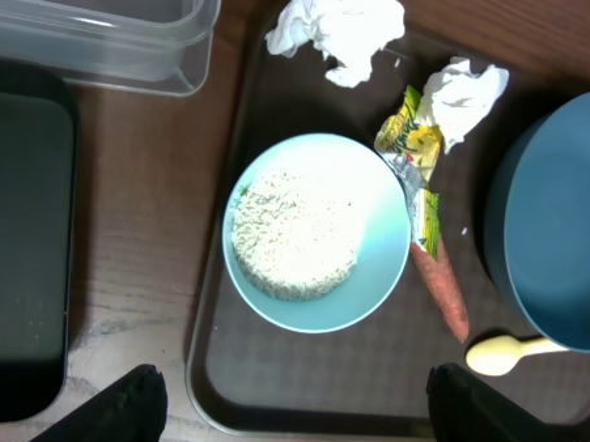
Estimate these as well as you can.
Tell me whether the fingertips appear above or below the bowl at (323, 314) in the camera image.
Below.

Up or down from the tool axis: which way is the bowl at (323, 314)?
Down.

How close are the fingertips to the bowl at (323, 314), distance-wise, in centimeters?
18.1 cm.

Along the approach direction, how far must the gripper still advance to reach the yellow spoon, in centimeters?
20.0 cm.

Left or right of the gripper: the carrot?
Right.

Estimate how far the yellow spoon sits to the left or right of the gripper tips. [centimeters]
Right by 16.5 cm.

